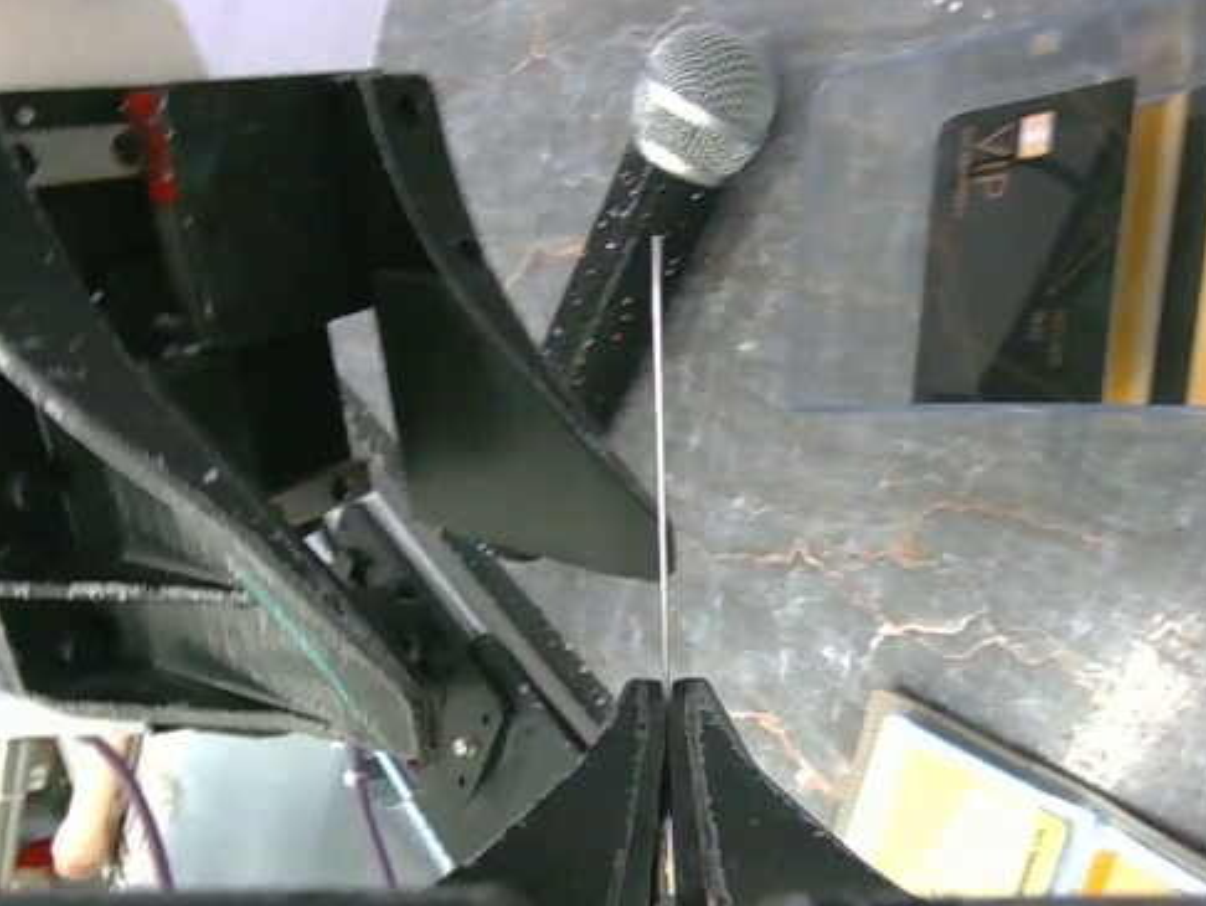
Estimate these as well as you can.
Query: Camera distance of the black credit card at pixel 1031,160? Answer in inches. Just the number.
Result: 11.3
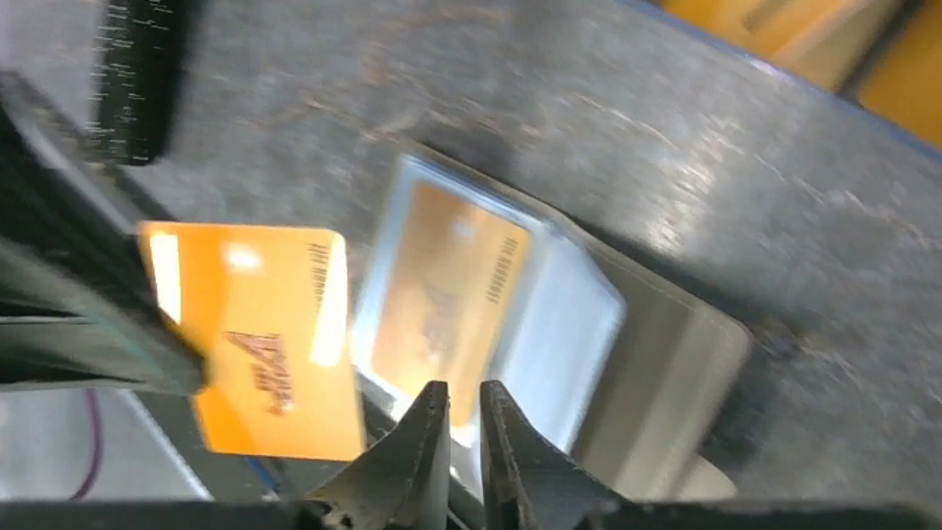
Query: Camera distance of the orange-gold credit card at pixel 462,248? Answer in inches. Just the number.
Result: 8.9
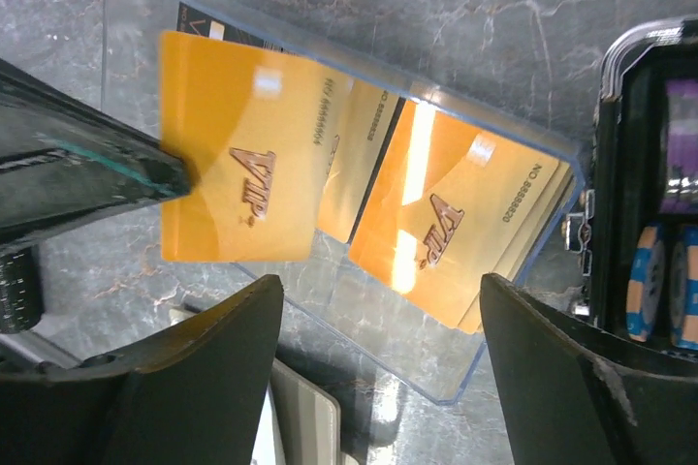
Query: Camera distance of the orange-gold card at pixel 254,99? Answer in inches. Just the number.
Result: 5.6
